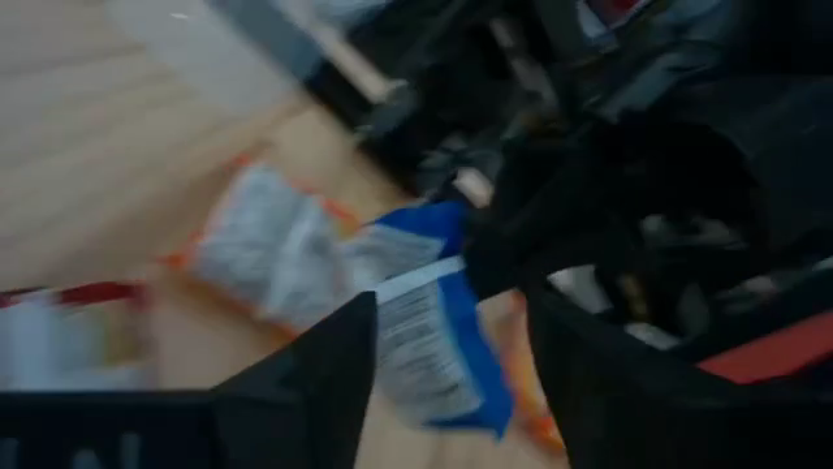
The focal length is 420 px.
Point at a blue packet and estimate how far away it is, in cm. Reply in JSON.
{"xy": [437, 369], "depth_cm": 16.6}
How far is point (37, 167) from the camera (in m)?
0.245
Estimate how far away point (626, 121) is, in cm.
16.2
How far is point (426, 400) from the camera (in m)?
0.168
